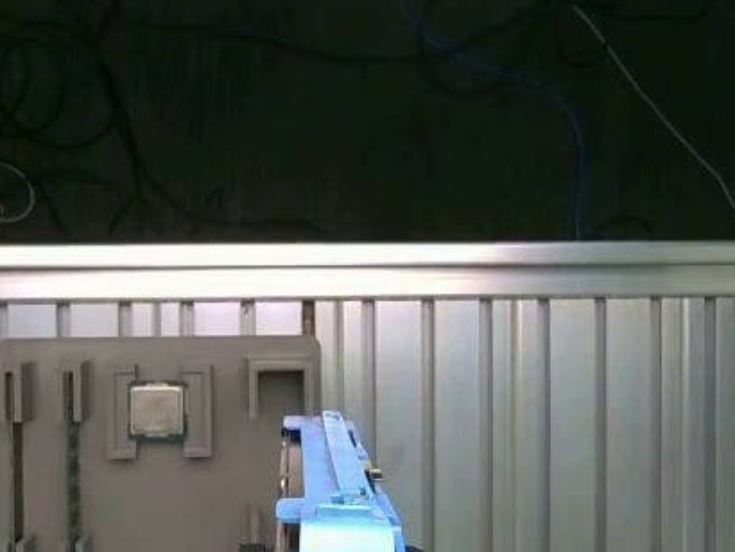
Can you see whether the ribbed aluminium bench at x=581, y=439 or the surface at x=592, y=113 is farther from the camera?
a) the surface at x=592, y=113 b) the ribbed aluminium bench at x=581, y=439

a

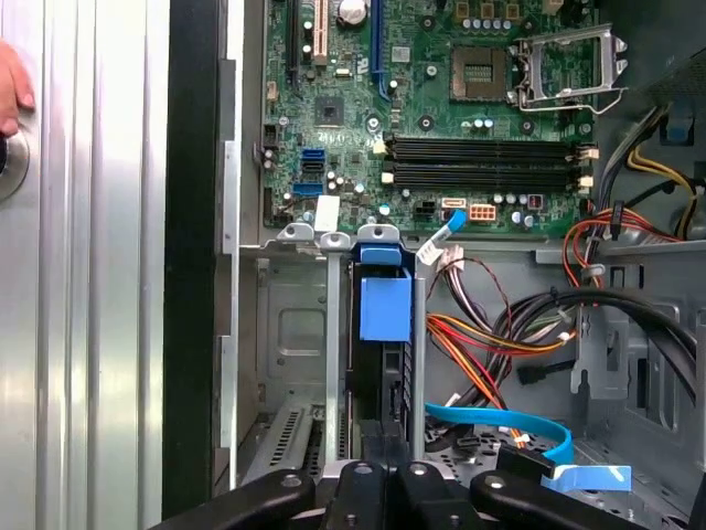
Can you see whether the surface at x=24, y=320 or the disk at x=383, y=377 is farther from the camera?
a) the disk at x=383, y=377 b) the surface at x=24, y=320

b

